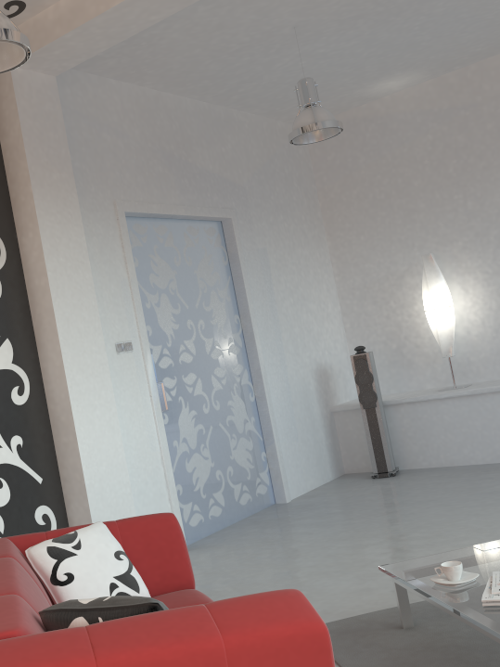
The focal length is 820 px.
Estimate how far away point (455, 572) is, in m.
3.13
